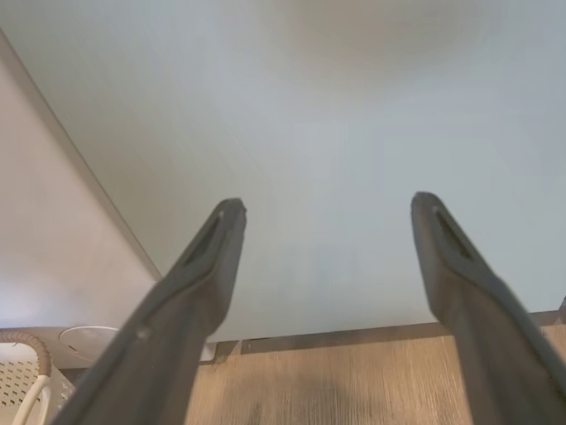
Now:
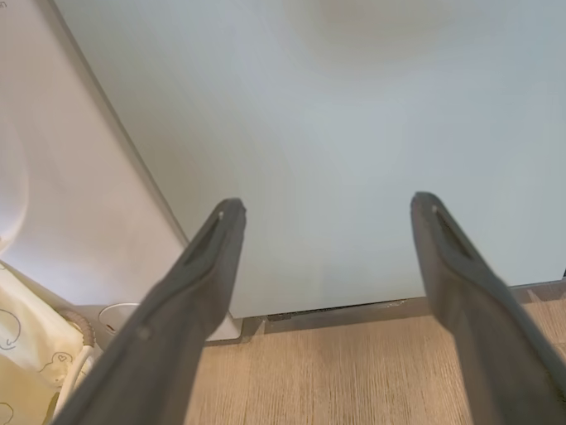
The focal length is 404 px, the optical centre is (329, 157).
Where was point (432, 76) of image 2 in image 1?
[437, 101]
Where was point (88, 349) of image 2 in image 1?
[43, 378]
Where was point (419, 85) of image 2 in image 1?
[422, 110]
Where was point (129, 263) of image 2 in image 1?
[89, 287]
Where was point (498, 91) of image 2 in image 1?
[510, 119]
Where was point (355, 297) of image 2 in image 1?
[339, 323]
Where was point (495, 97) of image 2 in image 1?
[506, 125]
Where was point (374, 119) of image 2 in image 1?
[368, 145]
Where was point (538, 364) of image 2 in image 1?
on the gripper
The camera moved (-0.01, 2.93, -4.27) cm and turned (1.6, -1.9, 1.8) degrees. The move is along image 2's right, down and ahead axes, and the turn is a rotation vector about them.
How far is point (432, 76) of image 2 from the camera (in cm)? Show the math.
Same point in image 1: (437, 101)
Lens distortion: small
Corrected for the turn = (437, 101) rotated by (-1.6, 1.9, -1.8) degrees = (449, 108)
Disparity in y = 108 - 76 = 32 px
Pixels from centre = 108 - 157 = -49 px
Depth = (focal length * move down - pixels from centre * move ahead) / disparity = (404 * 2.93 - (-49) * (-4.27)) / 32 = (1183.72 - 209.23) / 32 = 974.49 / 32 = 30.5 cm
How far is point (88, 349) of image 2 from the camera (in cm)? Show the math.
Same point in image 1: (43, 378)
Lens distortion: too large to triangulate
Depth: about 43.7 cm
